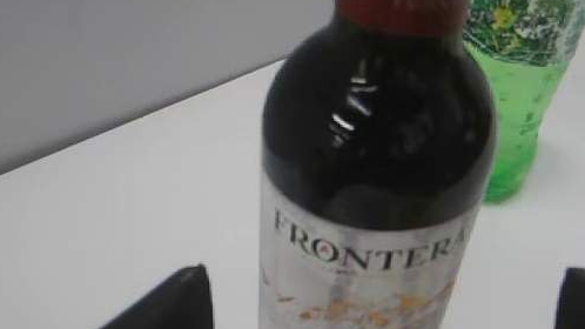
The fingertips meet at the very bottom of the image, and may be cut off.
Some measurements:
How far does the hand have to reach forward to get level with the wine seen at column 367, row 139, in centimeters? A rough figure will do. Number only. 1
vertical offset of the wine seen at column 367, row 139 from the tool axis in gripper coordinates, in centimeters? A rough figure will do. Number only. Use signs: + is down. -3
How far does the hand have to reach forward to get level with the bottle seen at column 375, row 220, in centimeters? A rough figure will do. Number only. 1
